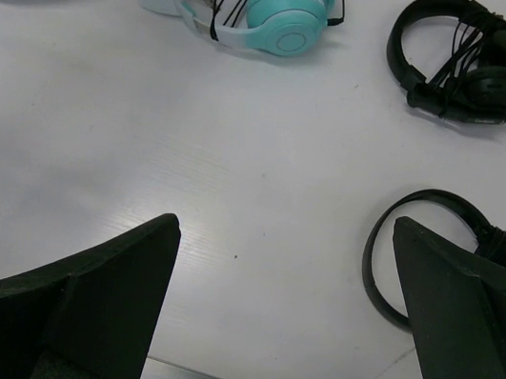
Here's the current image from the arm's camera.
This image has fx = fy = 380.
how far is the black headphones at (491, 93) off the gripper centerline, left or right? right 0.215 m
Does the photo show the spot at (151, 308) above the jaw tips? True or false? false
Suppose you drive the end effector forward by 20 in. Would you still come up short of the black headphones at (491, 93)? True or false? false
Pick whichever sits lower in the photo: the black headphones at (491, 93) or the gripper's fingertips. the gripper's fingertips
